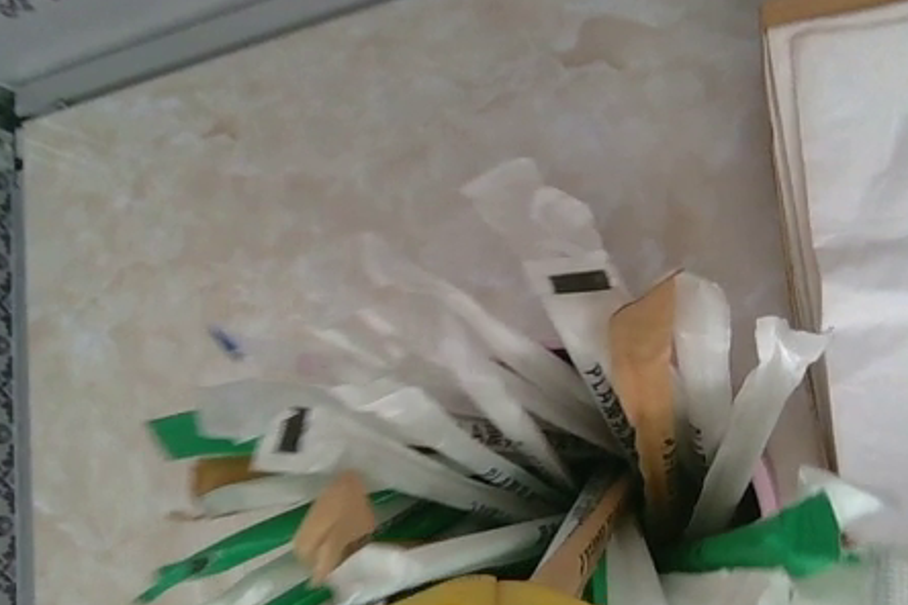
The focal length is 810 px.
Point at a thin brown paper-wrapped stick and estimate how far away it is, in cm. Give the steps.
Pixel: (338, 524)
Edges: (300, 558), (365, 493)
Size in pixels = √((365 - 300)² + (558 - 493)²) = 92 px
Real size ≈ 1.8 cm
Distance from the camera = focal length · real size / size in pixels = 810 · 1.8 / 92 = 15.8 cm
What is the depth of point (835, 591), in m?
0.131
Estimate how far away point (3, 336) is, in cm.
54.1
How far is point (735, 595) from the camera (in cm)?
13.8
